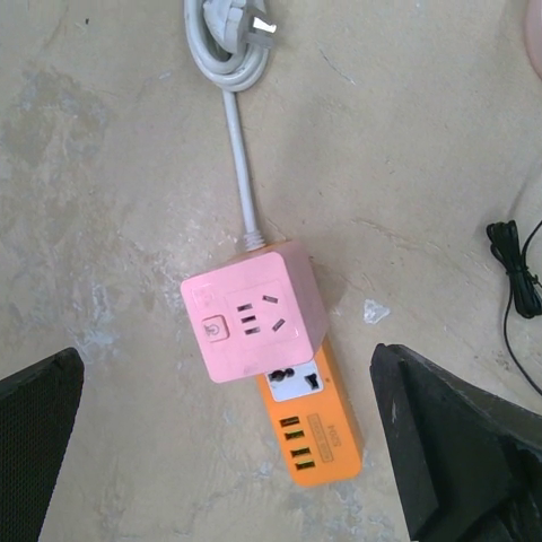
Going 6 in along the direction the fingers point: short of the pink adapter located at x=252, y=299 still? Nope
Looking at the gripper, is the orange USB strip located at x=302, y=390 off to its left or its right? Right
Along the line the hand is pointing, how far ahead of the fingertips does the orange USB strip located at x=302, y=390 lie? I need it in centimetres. 7.0 cm
